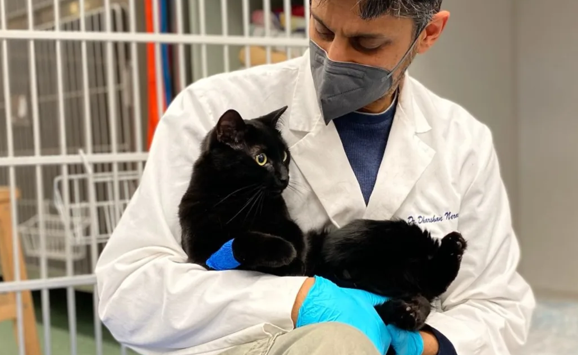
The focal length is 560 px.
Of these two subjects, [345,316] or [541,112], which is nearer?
[345,316]

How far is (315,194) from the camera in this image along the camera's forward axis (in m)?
0.96

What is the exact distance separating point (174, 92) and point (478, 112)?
3.11 ft

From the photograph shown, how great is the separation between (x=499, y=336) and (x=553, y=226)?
112 centimetres

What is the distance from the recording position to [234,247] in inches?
30.6

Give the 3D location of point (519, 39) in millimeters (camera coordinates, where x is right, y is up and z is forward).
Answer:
(799, 480, 1941)

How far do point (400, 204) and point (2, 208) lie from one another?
1219 millimetres

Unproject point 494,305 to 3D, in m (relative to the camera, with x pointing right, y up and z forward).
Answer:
(0.36, -0.23, 0.99)

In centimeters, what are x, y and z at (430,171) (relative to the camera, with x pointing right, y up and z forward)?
(26, 1, 102)

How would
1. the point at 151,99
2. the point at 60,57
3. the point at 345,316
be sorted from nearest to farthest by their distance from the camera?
the point at 345,316, the point at 60,57, the point at 151,99

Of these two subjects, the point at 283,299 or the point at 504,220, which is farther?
the point at 504,220

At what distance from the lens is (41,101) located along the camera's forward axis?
2085 millimetres

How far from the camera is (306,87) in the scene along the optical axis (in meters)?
1.02

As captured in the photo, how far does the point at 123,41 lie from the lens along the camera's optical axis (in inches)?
51.4

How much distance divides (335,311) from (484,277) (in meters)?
0.40

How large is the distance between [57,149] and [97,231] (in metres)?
0.88

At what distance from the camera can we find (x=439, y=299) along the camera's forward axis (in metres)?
1.01

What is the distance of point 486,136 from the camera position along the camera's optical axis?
3.68 ft

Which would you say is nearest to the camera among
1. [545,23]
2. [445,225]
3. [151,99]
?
[445,225]

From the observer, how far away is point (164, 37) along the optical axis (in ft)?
4.33

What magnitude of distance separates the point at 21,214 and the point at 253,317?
1.82 meters

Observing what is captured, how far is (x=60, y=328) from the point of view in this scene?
7.46 ft

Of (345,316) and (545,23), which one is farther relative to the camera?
(545,23)
